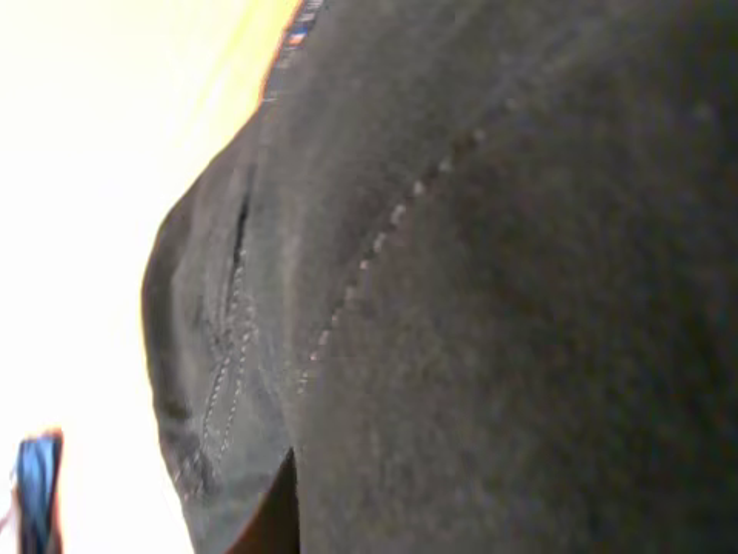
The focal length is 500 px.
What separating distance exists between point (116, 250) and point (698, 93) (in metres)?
0.50

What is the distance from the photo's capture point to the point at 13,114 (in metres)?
0.33

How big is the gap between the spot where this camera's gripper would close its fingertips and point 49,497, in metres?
0.63

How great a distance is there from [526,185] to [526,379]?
0.86 inches

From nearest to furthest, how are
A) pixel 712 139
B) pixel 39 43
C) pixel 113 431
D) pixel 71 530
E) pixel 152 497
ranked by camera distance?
pixel 712 139 < pixel 39 43 < pixel 152 497 < pixel 113 431 < pixel 71 530

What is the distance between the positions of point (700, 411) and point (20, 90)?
0.40 meters

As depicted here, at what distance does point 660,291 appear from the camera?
0.05m

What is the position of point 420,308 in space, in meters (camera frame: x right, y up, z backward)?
(0.006, -0.004, -0.064)

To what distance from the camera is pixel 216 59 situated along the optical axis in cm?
35.7

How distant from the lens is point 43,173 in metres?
0.37

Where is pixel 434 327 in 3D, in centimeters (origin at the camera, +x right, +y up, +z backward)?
(0.8, -0.6, -6.2)

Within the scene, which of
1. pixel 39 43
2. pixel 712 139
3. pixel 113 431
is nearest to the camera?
pixel 712 139

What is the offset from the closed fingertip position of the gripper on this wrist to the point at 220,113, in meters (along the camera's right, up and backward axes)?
(-0.101, 0.150, -0.253)

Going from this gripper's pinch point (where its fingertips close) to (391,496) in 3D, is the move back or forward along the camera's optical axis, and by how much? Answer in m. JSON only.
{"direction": "back", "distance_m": 0.035}

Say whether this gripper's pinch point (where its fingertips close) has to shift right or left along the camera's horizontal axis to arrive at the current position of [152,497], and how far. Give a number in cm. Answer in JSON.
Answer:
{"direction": "left", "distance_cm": 16.6}

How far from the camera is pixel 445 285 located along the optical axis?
0.202 feet

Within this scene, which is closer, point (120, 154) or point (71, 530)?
point (120, 154)

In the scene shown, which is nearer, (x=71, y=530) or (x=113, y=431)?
(x=113, y=431)

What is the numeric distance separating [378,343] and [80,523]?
22.42 inches

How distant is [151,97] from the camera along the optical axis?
0.36 meters

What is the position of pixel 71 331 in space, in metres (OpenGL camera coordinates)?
(-0.326, -0.060, -0.532)

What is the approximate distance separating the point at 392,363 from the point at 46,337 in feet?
1.91

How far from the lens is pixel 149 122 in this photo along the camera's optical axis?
376mm

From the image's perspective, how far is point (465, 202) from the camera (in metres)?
0.06

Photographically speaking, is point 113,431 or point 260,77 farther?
point 113,431

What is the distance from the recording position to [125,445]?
42.6cm
